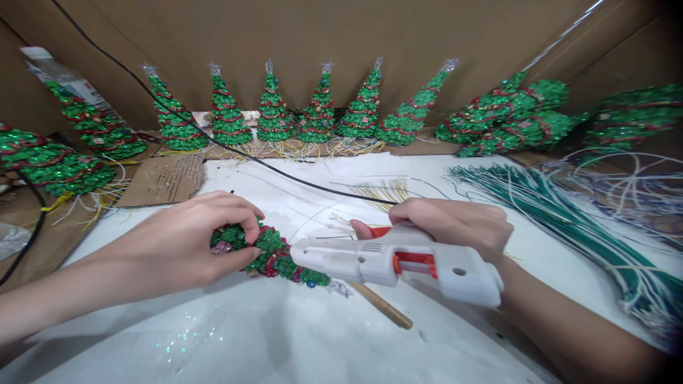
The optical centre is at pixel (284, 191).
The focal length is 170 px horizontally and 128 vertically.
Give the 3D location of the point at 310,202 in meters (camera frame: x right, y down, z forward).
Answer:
(0.044, 0.025, 0.289)

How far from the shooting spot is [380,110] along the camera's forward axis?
442 millimetres

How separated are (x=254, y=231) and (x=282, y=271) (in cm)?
6.6

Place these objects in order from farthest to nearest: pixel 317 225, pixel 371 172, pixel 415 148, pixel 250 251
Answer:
pixel 415 148, pixel 371 172, pixel 317 225, pixel 250 251

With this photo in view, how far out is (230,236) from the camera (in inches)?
6.40

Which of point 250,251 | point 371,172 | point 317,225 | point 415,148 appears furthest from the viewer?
point 415,148

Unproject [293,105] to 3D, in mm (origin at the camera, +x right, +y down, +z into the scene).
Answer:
(24, -294, 437)

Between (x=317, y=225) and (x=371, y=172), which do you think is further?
(x=371, y=172)

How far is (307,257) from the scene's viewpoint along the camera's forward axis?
12.6 centimetres

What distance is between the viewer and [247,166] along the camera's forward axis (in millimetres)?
365

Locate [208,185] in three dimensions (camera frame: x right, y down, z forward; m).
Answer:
(-0.146, -0.014, 0.323)

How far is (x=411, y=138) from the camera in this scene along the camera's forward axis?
396 millimetres

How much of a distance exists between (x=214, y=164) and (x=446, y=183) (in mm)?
468

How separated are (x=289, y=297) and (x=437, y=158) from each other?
1.526ft

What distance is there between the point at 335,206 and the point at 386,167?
17.8 centimetres

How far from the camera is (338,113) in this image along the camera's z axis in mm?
490

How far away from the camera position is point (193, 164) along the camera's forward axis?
0.35 metres

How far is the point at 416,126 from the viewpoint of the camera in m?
0.38

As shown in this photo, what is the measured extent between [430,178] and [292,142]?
312 millimetres

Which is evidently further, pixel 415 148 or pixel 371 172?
pixel 415 148

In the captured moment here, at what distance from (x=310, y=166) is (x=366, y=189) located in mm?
125

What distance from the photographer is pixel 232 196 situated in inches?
6.67
